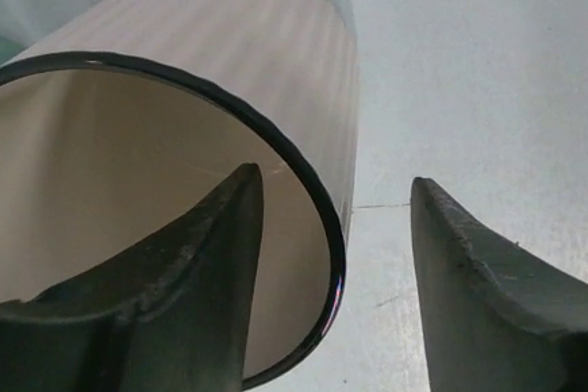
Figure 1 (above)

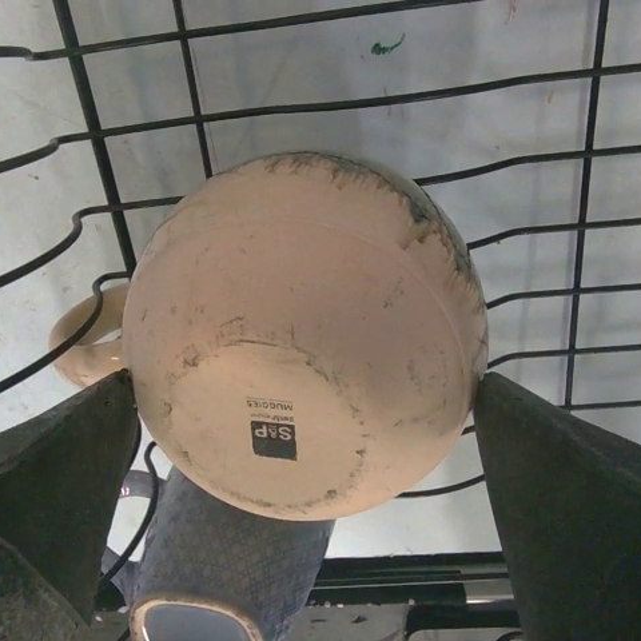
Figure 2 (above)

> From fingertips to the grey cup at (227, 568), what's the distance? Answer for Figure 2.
Estimated at 6.6 centimeters.
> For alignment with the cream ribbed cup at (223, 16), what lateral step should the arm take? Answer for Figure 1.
Estimate: 2.3 centimeters left.
